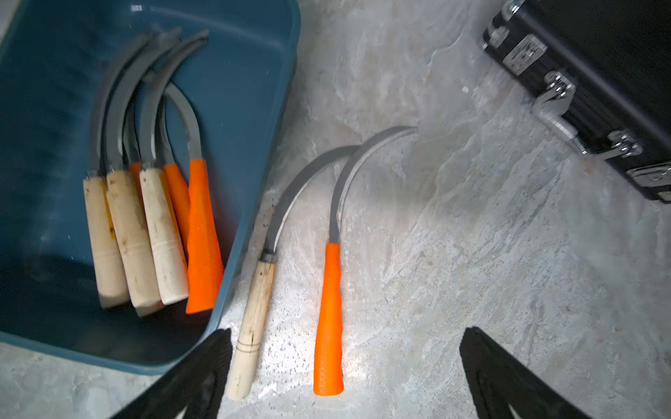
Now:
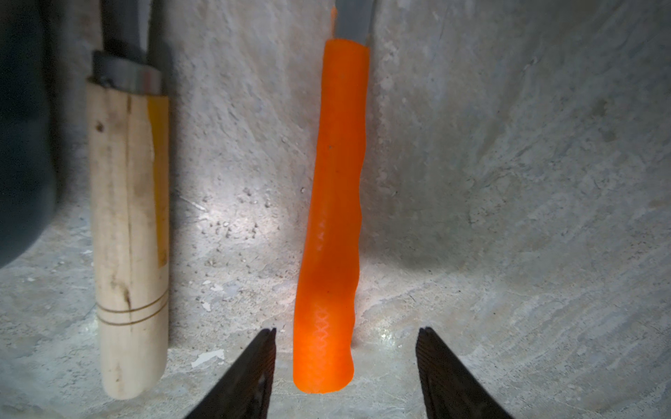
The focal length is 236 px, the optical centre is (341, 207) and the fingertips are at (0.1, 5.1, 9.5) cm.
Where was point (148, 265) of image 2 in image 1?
[261, 324]
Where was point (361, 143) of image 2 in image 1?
[339, 273]
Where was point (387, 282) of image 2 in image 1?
[356, 335]
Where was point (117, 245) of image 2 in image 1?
[255, 314]
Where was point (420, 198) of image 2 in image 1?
[365, 292]
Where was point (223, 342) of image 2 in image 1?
[277, 378]
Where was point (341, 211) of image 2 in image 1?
[332, 297]
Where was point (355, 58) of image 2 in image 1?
[335, 246]
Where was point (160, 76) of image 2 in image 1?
[276, 257]
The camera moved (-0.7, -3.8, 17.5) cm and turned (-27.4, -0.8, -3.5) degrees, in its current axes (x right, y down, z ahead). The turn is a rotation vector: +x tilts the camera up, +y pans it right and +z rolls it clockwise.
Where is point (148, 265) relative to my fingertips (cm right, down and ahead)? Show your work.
In image 1: (261, 324)
Lens distortion: small
Without the rotation = (261, 324) rotated by (27.4, 0.8, 3.5) degrees = (269, 198)
Disparity in x = 269 − 148 = 121 px
Pixels from centre = 269 − 341 = -72 px
Depth = (focal length × move right − pixels from centre × move ahead) / disparity = (236 × (-0.7) − (-72) × 17.5) / 121 = (-165.2 − (-1260)) / 121 = 1094.8 / 121 = 9.0 cm
Right of the camera = (x − centre x) × depth / focal length = (148 − 341) × 9.0 / 236 = -7.4 cm
Down from the camera = (y − centre y) × depth / focal length = (265 − 207) × 9.0 / 236 = 2.2 cm
Offset = (right, down, depth) − fingertips = (-7.4, 2.2, 9.0) − (0.1, 5.1, 9.5) = (-7.5, -2.9, -0.5) cm
Between the fingers? no
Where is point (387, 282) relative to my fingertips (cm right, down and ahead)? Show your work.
In image 1: (356, 335)
Lens distortion: small, but non-square pixels can throw off triangulation
Depth by eye ≈ 12.1 cm
Right of the camera ≈ 2.3 cm
Down from the camera ≈ 3.6 cm
Offset = (right, down, depth) − fingertips = (2.3, 3.6, 12.1) − (0.1, 5.1, 9.5) = (2.2, -1.5, 2.6) cm
Between the fingers? no
